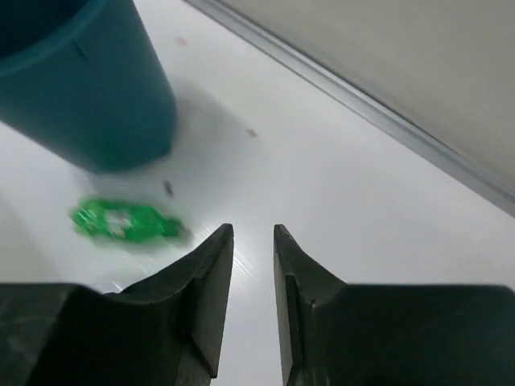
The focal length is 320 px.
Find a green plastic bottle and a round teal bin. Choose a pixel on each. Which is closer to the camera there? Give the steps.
Green plastic bottle: at (121, 220), depth ≈ 43.8 cm
Round teal bin: at (86, 92), depth ≈ 34.0 cm
Depths: 34.0 < 43.8
Closer: round teal bin
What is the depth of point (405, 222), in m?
0.46
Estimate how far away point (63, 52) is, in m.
0.29
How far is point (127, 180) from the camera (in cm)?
52.8
